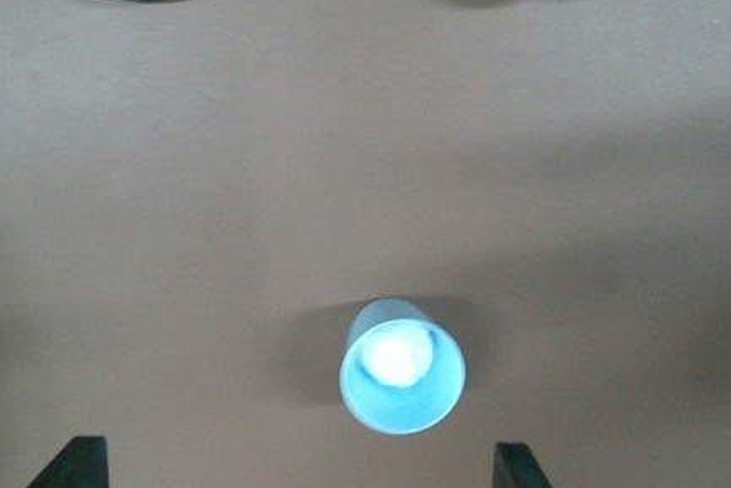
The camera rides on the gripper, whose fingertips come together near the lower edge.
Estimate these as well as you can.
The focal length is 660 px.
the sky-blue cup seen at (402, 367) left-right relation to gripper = Right
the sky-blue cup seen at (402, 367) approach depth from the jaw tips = 11.5 inches
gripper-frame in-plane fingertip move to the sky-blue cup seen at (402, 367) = 2.0 inches to the right and 2.4 inches down
